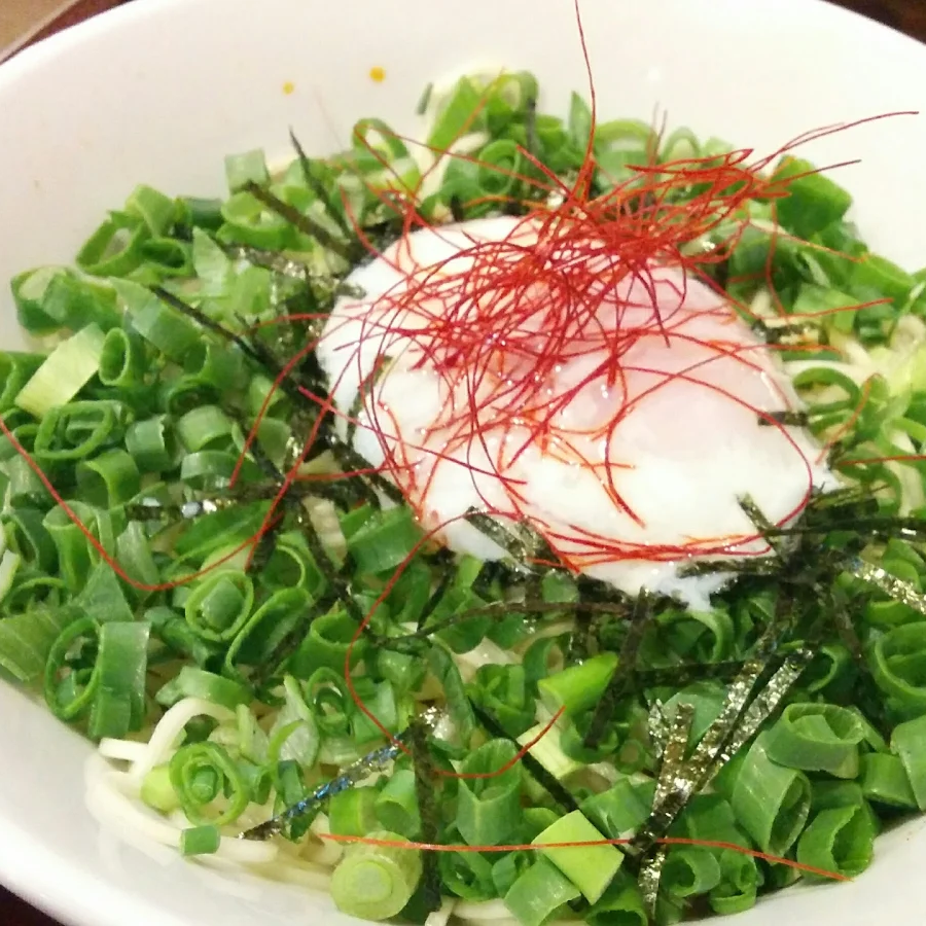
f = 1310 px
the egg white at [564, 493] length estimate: 7 centimetres
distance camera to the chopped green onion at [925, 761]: 14 centimetres
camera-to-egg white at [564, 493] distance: 17 centimetres
